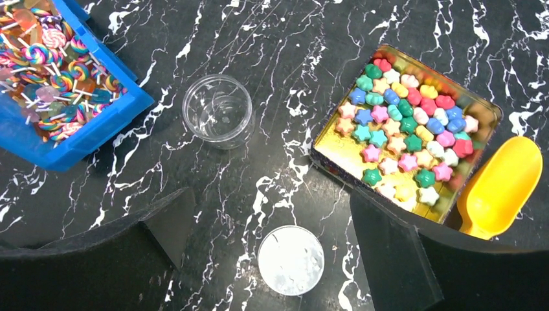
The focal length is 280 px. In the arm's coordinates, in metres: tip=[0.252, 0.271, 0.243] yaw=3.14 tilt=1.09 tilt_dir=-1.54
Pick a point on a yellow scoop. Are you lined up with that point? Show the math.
Yellow scoop: pixel (498, 189)
Where the gripper would land if lowered straight down: (283, 210)
Gap right in the image ≈ 0.262 m
Gap up in the image ≈ 0.019 m
Image right, in the arm's axes = (cos(yaw), sin(yaw)) = (cos(3.14), sin(3.14)) = (-1.000, 0.002)
Image up, in the arm's axes = (-sin(yaw), cos(yaw)) = (-0.002, -1.000)
Move = gap right × image right + gap up × image up = 0.262 × (-1.000, 0.002) + 0.019 × (-0.002, -1.000) = (-0.262, -0.018) m
New position = tip + move = (0.252, 0.271) + (-0.262, -0.018) = (-0.010, 0.253) m
Length of the move = √((-0.262)² + (-0.018)²) = 0.263 m
Lined up (within 0.02 m)? 0.263 ≥ 0.02, so no
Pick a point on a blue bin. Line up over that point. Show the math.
Blue bin: pixel (21, 142)
Where the gripper would land if lowered straight down: (283, 210)
Gap right in the image ≈ -0.292 m
Gap up in the image ≈ 0.077 m
Image right, in the arm's axes = (cos(yaw), sin(yaw)) = (cos(3.14), sin(3.14)) = (-1.000, 0.002)
Image up, in the arm's axes = (-sin(yaw), cos(yaw)) = (-0.002, -1.000)
Move = gap right × image right + gap up × image up = -0.292 × (-1.000, 0.002) + 0.077 × (-0.002, -1.000) = (0.292, -0.078) m
New position = tip + move = (0.252, 0.271) + (0.292, -0.078) = (0.544, 0.193) m
Length of the move = √(0.292² + (-0.078)²) = 0.302 m
Lined up before moving (within 0.02 m)? 0.302 ≥ 0.02, so no
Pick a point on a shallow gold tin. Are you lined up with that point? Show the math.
Shallow gold tin: pixel (336, 149)
Where the gripper would land if lowered straight down: (283, 210)
Gap right in the image ≈ 0.074 m
Gap up in the image ≈ 0.079 m
Image right, in the arm's axes = (cos(yaw), sin(yaw)) = (cos(3.14), sin(3.14)) = (-1.000, 0.002)
Image up, in the arm's axes = (-sin(yaw), cos(yaw)) = (-0.002, -1.000)
Move = gap right × image right + gap up × image up = 0.074 × (-1.000, 0.002) + 0.079 × (-0.002, -1.000) = (-0.074, -0.079) m
New position = tip + move = (0.252, 0.271) + (-0.074, -0.079) = (0.178, 0.192) m
Length of the move = √((-0.074)² + (-0.079)²) = 0.108 m
Lined up (within 0.02 m)? 0.108 ≥ 0.02, so no
